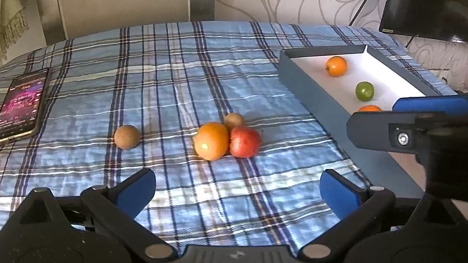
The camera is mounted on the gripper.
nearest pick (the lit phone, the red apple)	The red apple
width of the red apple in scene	3.0 cm
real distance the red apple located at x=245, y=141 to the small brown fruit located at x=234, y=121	3.4 cm
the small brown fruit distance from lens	26.6 cm
